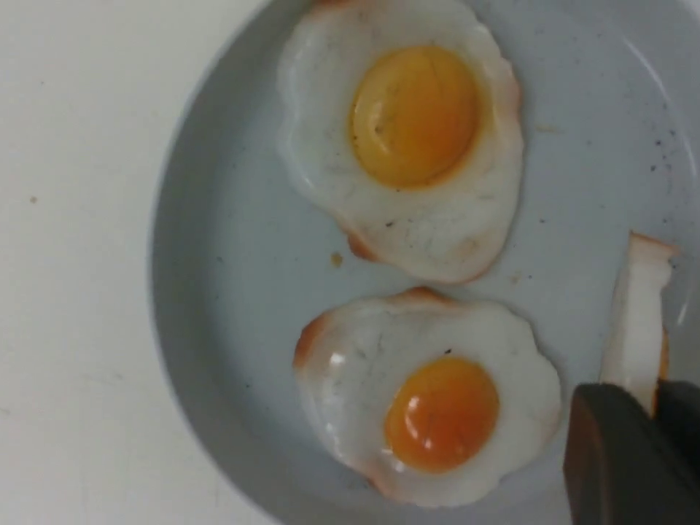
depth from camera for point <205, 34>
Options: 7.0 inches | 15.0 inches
7.0 inches

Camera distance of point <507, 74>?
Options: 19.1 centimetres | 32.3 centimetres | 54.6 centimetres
19.1 centimetres

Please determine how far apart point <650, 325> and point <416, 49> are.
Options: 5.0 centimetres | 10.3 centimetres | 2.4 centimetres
10.3 centimetres

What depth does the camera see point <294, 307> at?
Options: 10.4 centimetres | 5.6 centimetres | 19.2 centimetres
19.2 centimetres

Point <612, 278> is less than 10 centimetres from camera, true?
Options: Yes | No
No

